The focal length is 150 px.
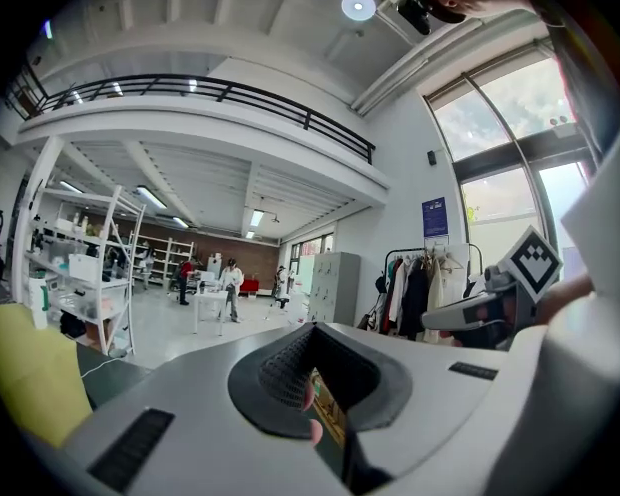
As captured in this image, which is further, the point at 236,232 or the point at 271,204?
the point at 236,232

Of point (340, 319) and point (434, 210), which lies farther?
point (340, 319)

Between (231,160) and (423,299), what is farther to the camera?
(231,160)

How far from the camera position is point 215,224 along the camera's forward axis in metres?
5.147

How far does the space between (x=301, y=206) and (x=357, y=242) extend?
4.957 feet

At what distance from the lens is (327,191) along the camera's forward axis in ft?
8.585

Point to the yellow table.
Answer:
(28,380)

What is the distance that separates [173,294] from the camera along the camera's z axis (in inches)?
158.78

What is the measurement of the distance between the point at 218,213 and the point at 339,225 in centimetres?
366.0

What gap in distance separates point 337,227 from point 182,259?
19.464 ft

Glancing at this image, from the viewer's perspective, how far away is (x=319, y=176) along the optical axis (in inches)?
71.62

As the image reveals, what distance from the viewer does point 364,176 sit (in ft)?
6.780

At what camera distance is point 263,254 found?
5802mm

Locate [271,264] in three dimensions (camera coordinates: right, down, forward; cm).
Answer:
(-154.3, 66.2, 593.2)

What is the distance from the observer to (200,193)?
295.7 centimetres

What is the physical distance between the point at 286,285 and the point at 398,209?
14.755ft

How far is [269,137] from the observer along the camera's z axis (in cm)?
146.4

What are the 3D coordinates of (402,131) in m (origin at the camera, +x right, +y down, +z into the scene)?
(1.592, -2.020, 1.974)
